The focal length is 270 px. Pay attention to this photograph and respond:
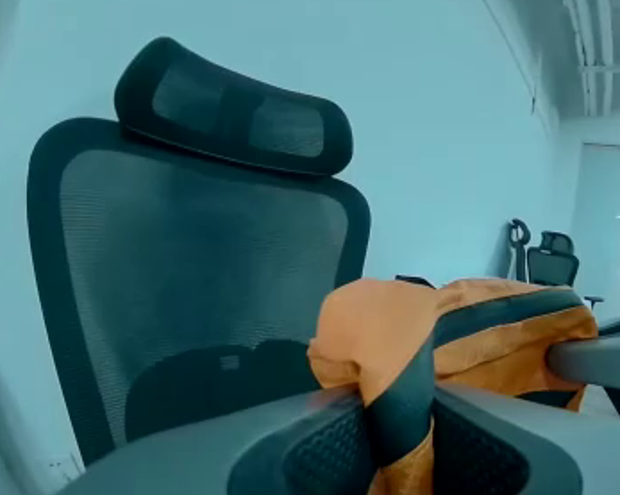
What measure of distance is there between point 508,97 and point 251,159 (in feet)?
5.33

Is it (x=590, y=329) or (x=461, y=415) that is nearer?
(x=461, y=415)

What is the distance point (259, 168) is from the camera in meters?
0.43

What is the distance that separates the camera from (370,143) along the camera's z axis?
28.22 inches

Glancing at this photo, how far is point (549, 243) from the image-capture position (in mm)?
1558

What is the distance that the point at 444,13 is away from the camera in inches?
29.92

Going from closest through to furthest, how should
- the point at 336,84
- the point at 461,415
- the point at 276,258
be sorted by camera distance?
the point at 461,415 < the point at 276,258 < the point at 336,84

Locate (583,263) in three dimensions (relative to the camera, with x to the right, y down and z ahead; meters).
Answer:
(2.975, 0.171, 1.985)

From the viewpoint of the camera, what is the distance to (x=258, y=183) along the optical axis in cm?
43.4

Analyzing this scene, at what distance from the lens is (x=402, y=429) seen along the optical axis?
3.15 inches

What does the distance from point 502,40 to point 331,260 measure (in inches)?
65.34

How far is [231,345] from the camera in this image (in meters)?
0.38

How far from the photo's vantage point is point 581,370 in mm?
103

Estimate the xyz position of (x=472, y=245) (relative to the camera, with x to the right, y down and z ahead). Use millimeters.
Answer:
(811, -13, 1189)

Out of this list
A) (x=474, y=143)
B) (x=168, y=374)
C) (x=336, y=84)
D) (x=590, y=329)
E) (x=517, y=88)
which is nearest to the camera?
(x=590, y=329)

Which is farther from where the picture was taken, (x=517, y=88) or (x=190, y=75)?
(x=517, y=88)

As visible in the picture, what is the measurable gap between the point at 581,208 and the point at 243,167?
345.3 centimetres

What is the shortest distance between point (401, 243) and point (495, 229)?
0.91m

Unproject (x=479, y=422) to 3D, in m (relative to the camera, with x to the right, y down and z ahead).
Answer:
(0.047, 0.053, 0.060)

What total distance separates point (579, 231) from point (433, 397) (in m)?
3.49

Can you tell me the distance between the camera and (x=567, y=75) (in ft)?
6.04

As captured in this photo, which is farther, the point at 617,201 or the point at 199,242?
the point at 617,201

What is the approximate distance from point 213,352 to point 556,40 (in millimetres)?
3559
